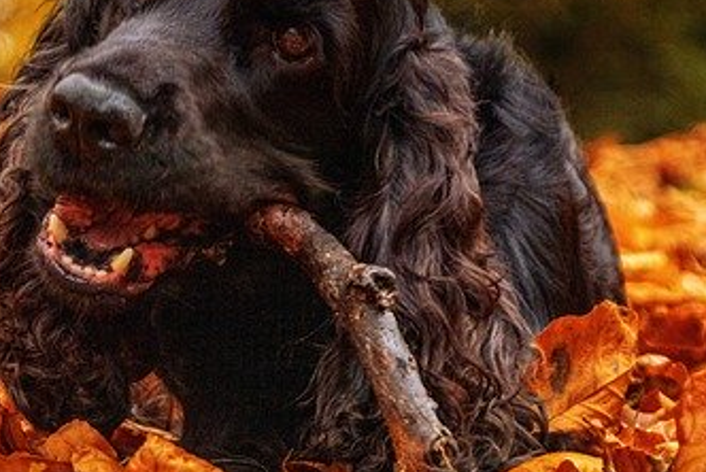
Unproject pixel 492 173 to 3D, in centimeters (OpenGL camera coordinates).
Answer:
(28, 13, -356)

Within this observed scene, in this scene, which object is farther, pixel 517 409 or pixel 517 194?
pixel 517 194

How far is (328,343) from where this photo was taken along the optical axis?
114 inches

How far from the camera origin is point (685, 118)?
1194 centimetres

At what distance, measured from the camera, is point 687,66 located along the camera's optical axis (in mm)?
11922

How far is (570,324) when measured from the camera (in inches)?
120

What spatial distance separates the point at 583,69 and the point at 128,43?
9.60 m

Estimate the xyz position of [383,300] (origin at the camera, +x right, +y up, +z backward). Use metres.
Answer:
(0.04, -0.09, -2.55)

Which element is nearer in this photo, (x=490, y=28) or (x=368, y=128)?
(x=368, y=128)

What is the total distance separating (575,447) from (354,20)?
0.82 meters

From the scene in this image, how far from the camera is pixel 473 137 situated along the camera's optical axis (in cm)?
312

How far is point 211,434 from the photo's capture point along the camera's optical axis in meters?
3.01

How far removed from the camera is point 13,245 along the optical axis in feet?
10.4

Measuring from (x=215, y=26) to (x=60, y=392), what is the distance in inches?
28.7

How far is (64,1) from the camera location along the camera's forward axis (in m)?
3.29

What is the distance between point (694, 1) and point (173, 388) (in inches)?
369

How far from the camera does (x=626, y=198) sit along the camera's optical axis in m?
6.27

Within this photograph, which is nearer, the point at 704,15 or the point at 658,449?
the point at 658,449

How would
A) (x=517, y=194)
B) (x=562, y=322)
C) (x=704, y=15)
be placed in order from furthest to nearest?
(x=704, y=15)
(x=517, y=194)
(x=562, y=322)

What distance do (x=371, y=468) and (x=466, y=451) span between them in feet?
0.50

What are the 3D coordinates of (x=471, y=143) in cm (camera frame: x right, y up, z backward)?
(21, 16, -308)

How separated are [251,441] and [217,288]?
0.91ft

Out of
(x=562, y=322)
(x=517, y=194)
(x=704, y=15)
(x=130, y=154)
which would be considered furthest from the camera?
(x=704, y=15)
